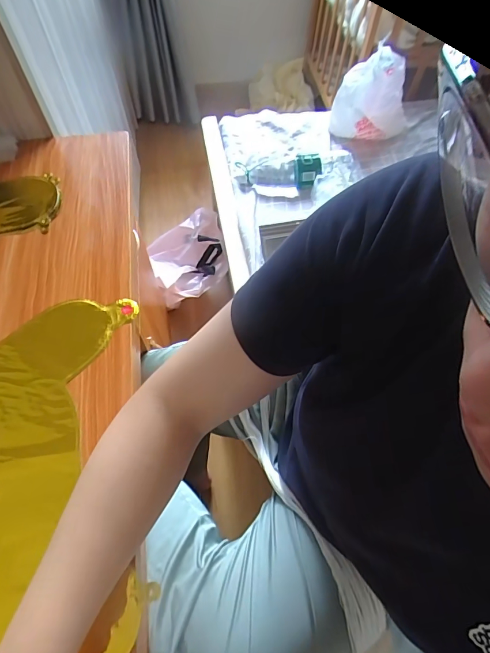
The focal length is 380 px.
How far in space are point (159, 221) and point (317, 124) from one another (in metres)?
0.79

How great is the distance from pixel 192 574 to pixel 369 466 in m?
0.35

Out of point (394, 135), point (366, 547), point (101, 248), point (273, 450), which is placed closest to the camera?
point (366, 547)

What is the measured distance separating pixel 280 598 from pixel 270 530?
0.281 feet

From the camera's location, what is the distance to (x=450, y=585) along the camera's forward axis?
26.8cm

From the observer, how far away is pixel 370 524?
0.32m

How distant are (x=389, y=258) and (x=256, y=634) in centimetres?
46.9

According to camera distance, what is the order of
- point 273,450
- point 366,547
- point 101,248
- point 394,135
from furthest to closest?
1. point 394,135
2. point 273,450
3. point 101,248
4. point 366,547

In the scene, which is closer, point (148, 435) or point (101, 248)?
point (148, 435)

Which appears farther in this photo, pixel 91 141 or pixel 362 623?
pixel 91 141

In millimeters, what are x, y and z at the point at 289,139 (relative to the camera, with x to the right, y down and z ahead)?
(135, -574, 1182)

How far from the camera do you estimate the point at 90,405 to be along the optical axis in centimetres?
45.3

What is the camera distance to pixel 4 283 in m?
0.53

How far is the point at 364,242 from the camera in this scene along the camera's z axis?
252 mm

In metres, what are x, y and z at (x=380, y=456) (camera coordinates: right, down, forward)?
(0.101, 0.097, 0.289)

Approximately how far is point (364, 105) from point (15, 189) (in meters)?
0.91

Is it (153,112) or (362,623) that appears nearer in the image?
(362,623)

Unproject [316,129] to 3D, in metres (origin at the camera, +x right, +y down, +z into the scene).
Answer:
(0.225, -0.623, 1.218)

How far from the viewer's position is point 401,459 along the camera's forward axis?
0.900 ft

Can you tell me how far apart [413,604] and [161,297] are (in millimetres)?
993

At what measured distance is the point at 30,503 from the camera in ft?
1.30

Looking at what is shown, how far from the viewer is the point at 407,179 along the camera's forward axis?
0.820ft

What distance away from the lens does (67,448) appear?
42.7 centimetres
